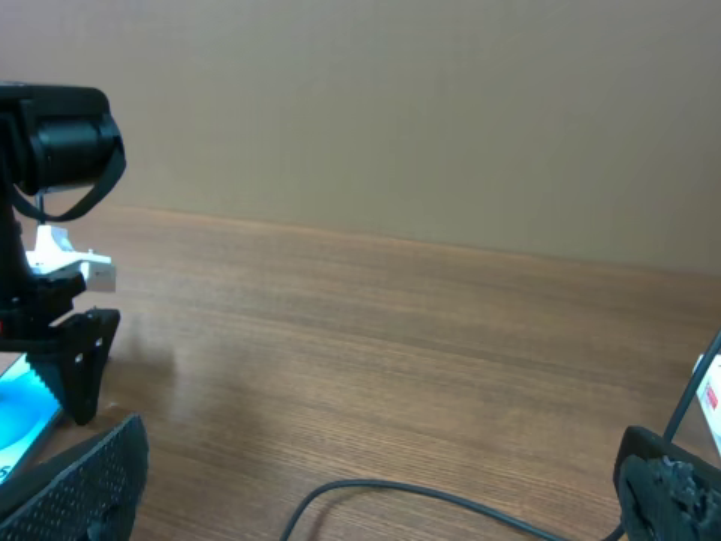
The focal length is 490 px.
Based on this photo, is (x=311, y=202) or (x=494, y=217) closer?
(x=494, y=217)

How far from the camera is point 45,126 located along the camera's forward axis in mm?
303

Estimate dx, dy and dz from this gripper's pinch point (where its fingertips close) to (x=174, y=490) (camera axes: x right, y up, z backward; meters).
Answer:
(-0.116, -0.099, -0.204)

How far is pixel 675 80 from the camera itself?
18.50 inches

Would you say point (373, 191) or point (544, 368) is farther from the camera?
point (373, 191)

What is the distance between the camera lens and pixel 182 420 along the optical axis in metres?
0.352

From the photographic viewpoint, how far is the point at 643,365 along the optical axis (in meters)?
0.397

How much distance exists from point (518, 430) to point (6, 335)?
33.2cm

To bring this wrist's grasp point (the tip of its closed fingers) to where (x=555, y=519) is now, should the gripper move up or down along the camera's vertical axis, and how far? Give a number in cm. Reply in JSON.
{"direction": "down", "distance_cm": 10.9}

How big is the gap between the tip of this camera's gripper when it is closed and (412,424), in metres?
0.262

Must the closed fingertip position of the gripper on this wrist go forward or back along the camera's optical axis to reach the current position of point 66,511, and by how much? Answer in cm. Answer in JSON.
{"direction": "back", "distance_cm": 2.1}

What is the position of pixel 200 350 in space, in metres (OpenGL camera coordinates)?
(-0.137, -0.069, -0.426)

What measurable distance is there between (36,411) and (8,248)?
4.81 inches

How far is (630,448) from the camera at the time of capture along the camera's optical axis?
0.089 metres

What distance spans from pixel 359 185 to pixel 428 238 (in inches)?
4.43

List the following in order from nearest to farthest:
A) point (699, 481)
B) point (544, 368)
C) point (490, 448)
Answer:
point (699, 481), point (490, 448), point (544, 368)

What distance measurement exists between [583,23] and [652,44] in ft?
0.230

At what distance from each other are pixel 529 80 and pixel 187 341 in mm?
436

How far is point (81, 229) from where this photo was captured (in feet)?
2.233

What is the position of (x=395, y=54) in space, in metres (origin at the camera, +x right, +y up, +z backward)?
(0.040, 0.243, -0.546)

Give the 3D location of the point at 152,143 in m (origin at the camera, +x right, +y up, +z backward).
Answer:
(-0.295, 0.181, -0.705)

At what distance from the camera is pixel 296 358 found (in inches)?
16.33

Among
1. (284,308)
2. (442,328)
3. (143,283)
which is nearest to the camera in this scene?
(442,328)

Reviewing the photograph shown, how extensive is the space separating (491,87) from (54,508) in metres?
0.548

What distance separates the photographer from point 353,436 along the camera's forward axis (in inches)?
13.19

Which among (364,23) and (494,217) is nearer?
(364,23)

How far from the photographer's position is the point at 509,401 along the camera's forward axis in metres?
0.362
